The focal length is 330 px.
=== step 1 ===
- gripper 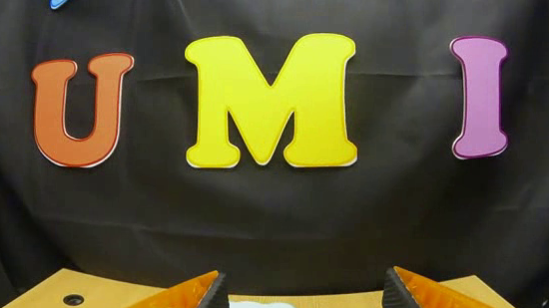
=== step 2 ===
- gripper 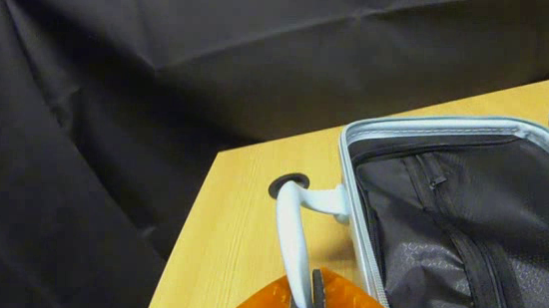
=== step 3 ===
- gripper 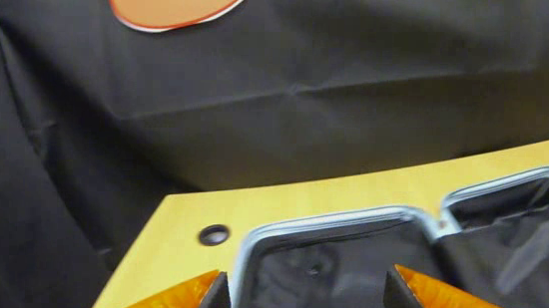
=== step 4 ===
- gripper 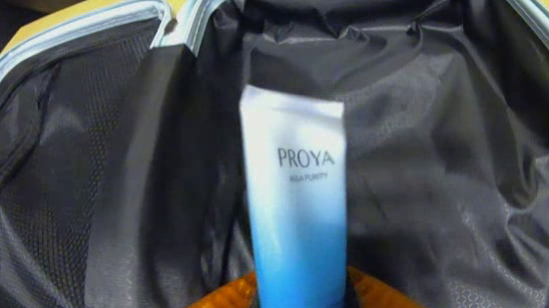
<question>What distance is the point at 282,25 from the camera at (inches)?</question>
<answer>approximately 8.5 inches</answer>
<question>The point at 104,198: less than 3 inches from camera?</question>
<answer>no</answer>
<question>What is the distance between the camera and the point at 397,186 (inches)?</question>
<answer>approximately 6.1 inches</answer>
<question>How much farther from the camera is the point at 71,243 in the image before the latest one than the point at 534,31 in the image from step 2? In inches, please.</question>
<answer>7.0 inches</answer>
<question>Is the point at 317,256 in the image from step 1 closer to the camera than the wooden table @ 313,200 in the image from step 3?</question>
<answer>no</answer>
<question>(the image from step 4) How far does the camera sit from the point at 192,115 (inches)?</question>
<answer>approximately 5.9 inches</answer>
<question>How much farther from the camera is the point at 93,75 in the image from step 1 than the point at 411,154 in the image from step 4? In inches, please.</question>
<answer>17.6 inches</answer>
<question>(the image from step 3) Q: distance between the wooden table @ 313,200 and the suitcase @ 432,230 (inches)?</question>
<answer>approximately 8.8 inches</answer>
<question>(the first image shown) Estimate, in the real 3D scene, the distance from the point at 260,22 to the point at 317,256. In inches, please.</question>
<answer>approximately 21.7 inches</answer>
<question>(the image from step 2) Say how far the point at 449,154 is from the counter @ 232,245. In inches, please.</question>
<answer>approximately 9.1 inches</answer>
